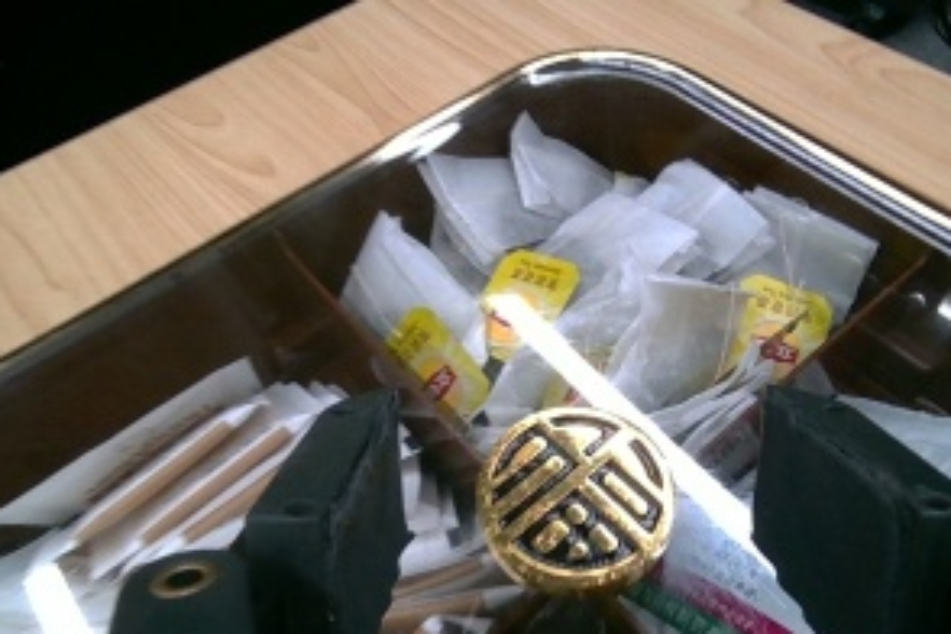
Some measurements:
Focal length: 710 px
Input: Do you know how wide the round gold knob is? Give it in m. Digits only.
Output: 0.032
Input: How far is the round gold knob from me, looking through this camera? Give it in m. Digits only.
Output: 0.118
